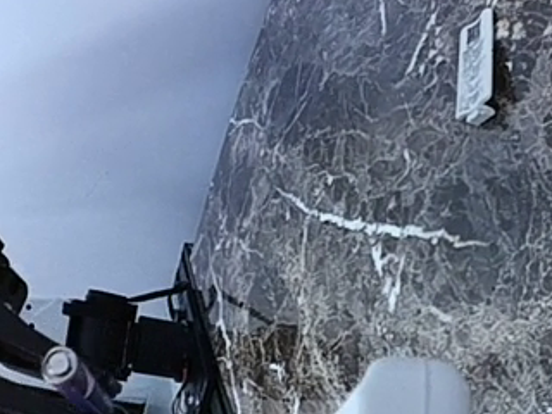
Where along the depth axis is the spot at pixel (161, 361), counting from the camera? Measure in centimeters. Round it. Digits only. 60
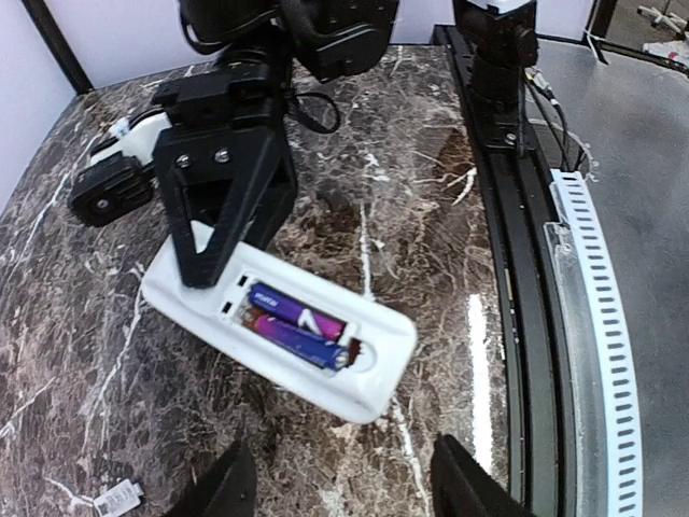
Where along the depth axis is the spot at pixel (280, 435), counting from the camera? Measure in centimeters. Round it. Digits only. 26
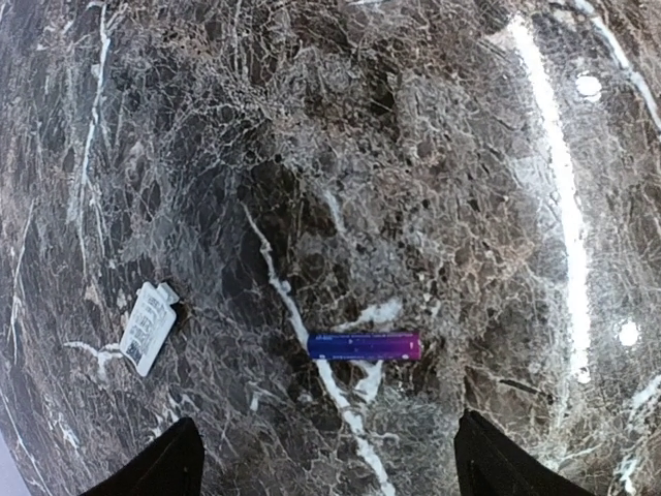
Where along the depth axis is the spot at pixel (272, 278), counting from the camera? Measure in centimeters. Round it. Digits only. 14
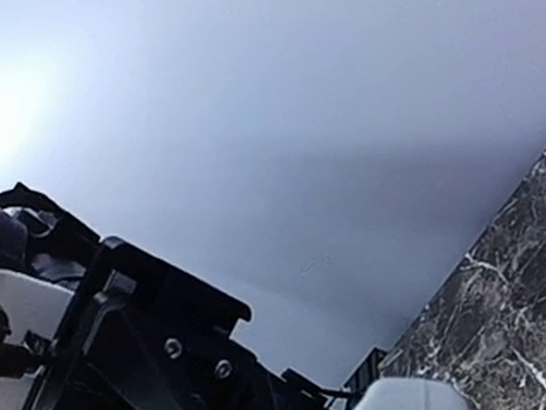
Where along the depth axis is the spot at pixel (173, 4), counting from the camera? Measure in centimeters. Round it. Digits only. 74
